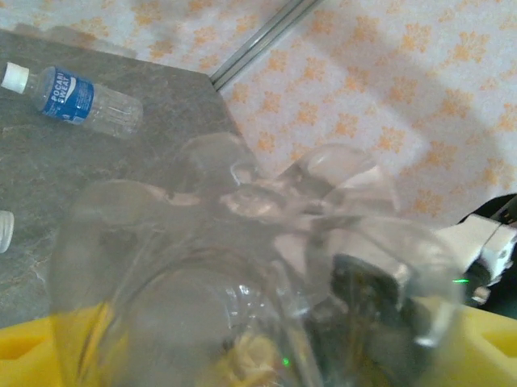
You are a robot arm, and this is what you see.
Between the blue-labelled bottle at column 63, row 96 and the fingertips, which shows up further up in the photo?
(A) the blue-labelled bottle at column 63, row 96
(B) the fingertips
A
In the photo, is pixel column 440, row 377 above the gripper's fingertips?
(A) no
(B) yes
A
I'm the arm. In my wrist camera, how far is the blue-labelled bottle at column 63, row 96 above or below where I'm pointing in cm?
up: 1.3 centimeters
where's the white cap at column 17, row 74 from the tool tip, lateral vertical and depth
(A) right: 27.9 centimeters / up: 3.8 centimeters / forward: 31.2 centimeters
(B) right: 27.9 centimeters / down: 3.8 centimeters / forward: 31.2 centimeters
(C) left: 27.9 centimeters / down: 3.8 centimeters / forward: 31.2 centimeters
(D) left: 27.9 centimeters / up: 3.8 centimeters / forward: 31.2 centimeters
D
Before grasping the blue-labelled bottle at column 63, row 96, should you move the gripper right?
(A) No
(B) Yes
A
